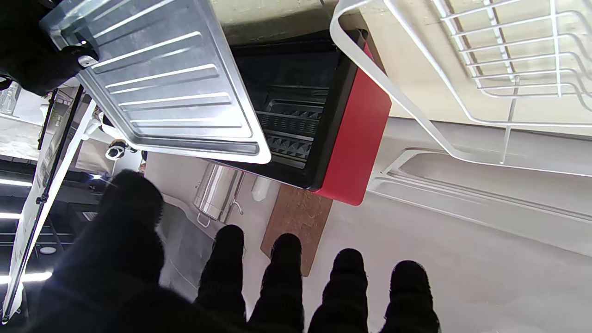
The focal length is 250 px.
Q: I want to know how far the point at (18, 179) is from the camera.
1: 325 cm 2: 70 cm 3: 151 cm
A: 1
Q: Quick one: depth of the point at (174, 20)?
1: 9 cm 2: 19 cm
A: 2
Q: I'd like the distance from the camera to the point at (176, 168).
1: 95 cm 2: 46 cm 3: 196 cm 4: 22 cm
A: 1
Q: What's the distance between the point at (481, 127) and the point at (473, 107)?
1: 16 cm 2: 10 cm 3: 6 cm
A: 2
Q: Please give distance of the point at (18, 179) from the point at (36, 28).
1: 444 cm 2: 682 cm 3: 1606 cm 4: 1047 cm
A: 1
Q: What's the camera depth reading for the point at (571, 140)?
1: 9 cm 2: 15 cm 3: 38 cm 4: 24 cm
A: 3
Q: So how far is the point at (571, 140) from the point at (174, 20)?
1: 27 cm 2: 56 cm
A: 2
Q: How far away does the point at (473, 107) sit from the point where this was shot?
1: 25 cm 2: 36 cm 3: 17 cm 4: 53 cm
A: 2
